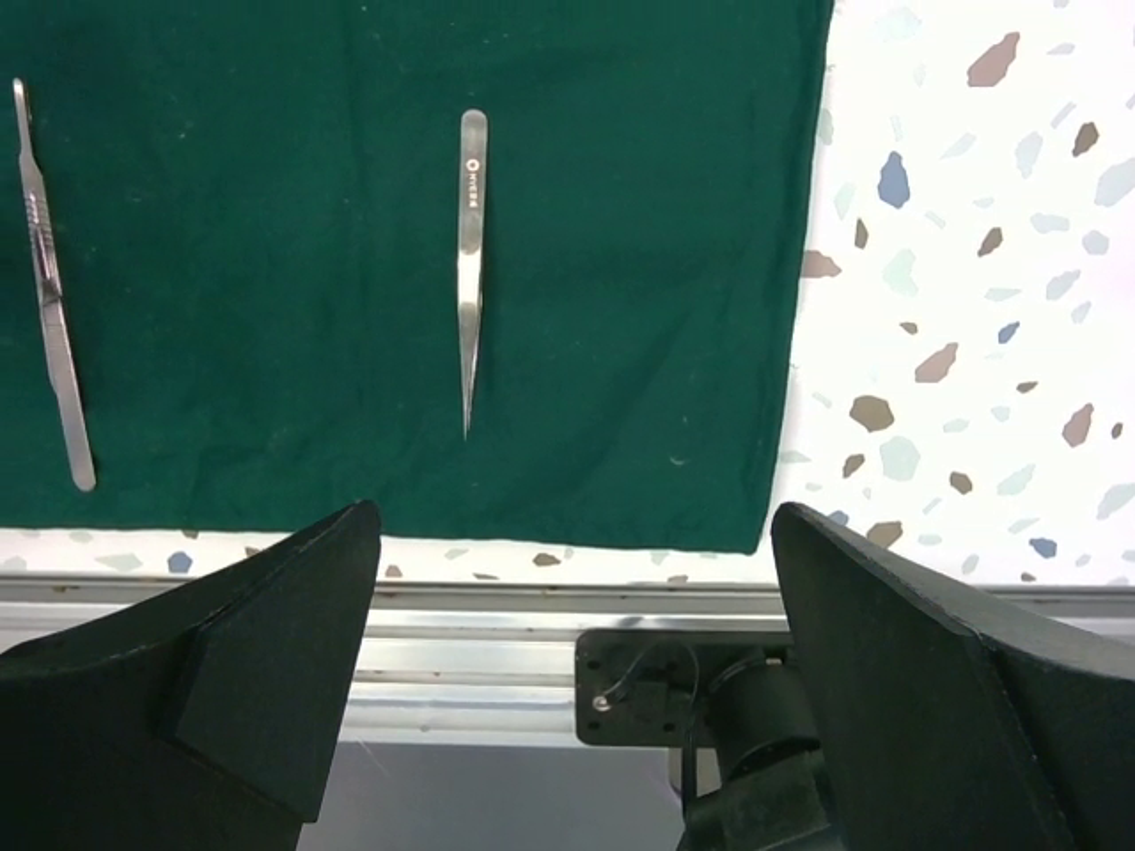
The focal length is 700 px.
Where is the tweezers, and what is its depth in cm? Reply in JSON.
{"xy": [474, 124], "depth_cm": 27.5}
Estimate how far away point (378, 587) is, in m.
0.36
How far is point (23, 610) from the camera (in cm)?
36.9
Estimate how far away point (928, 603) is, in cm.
8.9
